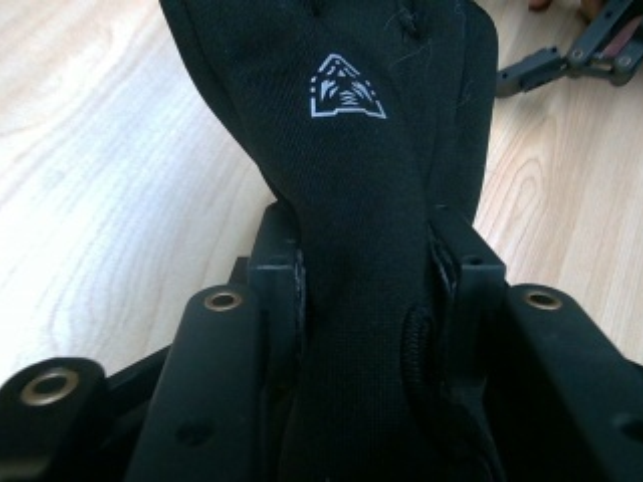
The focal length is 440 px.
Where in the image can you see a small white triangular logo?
(346, 89)

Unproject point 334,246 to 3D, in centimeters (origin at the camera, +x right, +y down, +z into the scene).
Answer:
(0.3, 0.1, 8.9)

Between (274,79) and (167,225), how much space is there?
12.5cm

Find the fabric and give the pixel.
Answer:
(364, 262)

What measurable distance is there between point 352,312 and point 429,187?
0.139 feet

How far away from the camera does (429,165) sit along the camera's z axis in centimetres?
11.0

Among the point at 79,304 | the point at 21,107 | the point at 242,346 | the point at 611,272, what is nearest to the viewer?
the point at 242,346

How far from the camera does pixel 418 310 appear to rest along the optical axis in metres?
0.084

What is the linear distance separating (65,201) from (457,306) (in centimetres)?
18.3

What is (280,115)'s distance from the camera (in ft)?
0.312

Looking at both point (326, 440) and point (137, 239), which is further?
point (137, 239)

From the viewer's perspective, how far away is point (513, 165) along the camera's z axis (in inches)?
10.12

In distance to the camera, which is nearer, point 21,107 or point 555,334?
point 555,334

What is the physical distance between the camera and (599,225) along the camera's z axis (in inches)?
10.11

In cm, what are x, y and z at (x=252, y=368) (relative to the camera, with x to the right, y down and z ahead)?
(-1.0, 1.8, 6.1)

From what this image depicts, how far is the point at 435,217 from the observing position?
10.1 cm

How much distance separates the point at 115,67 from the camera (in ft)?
0.726

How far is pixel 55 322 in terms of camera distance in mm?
181

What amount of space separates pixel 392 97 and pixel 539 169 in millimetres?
197
